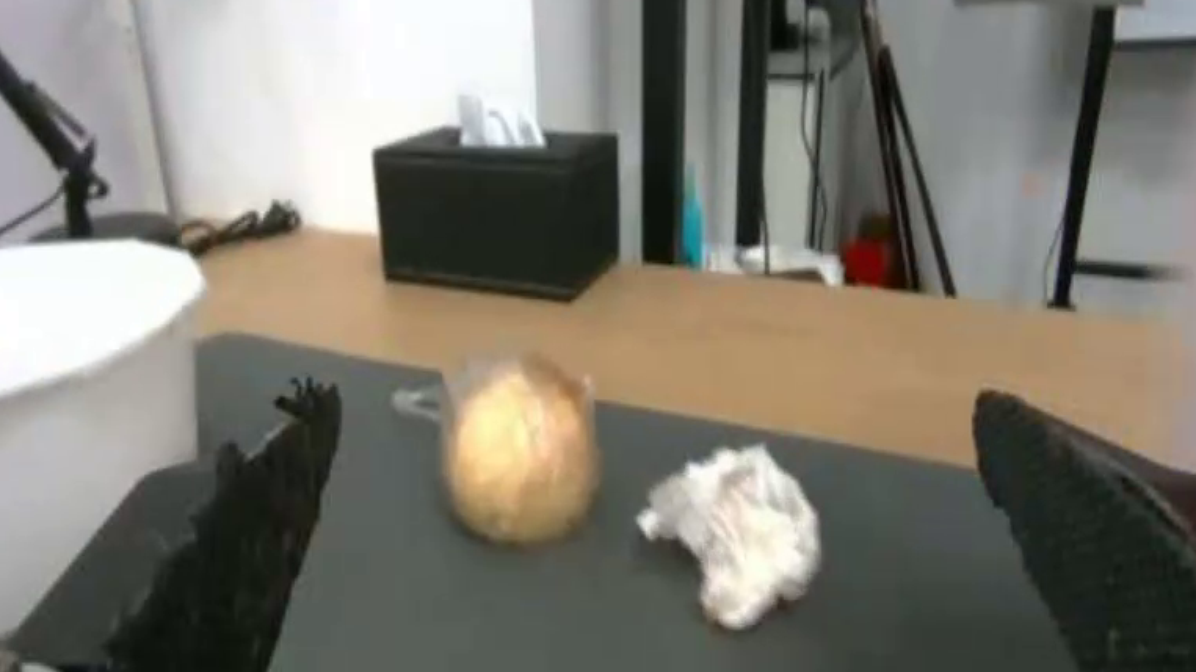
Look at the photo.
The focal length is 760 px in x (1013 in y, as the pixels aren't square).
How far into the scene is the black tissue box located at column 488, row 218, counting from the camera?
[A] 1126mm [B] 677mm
B
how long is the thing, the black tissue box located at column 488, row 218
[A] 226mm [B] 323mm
A
